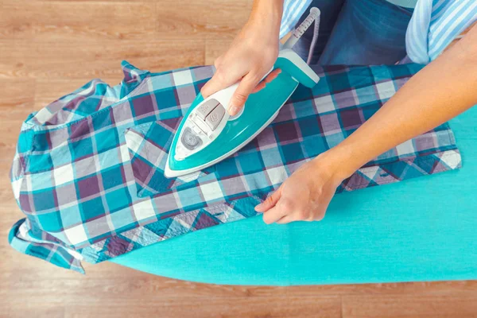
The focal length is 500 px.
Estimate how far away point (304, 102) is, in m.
0.828
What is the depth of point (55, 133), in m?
0.838
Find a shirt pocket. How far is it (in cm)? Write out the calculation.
Location: (155, 159)
Edges: (134, 126), (172, 188)
Apparent size = sqrt((172 - 134)^2 + (188 - 126)^2) = 73 px
True size: about 11.9 cm
Distance = focal length * true size / apparent size = 500 * 11.9 / 73 = 81.5 cm
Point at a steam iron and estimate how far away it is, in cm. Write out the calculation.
Location: (239, 129)
Edges: (164, 170), (316, 17)
Apparent size = sqrt((316 - 164)^2 + (170 - 17)^2) = 216 px
True size: about 32.5 cm
Distance = focal length * true size / apparent size = 500 * 32.5 / 216 = 75.2 cm
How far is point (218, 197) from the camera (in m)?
0.799
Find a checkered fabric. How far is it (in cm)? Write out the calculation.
Location: (129, 148)
Edges: (15, 189), (447, 126)
Apparent size = sqrt((447 - 15)^2 + (189 - 126)^2) = 437 px
True size: about 71.4 cm
Distance = focal length * true size / apparent size = 500 * 71.4 / 437 = 81.7 cm
